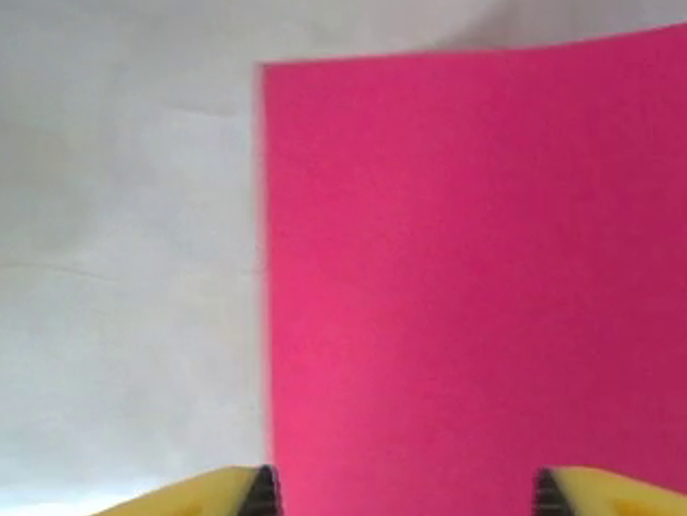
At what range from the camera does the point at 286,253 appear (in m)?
0.151

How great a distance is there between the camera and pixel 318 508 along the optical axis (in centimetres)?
17.0

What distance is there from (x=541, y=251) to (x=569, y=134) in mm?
24

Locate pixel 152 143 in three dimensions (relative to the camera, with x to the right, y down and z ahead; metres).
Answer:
(-0.029, -0.018, 0.131)

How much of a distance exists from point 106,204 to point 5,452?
4.0 cm

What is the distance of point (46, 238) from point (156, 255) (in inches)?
0.69

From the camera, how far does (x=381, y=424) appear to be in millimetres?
170

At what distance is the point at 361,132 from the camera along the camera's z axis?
0.153m

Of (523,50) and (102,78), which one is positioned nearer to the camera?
(102,78)

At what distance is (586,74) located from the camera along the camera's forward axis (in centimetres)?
16.6

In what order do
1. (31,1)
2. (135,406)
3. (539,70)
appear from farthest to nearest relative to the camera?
(539,70), (135,406), (31,1)

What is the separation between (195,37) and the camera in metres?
0.130

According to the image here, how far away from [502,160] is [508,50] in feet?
0.074

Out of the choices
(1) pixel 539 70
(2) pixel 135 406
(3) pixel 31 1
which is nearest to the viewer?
(3) pixel 31 1

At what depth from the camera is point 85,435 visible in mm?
138

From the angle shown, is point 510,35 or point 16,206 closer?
point 16,206

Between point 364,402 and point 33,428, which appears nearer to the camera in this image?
point 33,428

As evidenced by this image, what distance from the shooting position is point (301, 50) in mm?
142

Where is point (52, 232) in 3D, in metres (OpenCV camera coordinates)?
(-0.042, -0.004, 0.126)

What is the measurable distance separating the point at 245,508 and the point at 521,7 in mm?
120

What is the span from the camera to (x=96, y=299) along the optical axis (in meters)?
0.133

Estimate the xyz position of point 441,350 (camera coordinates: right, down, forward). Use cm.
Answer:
(2.0, 1.8, 17.0)
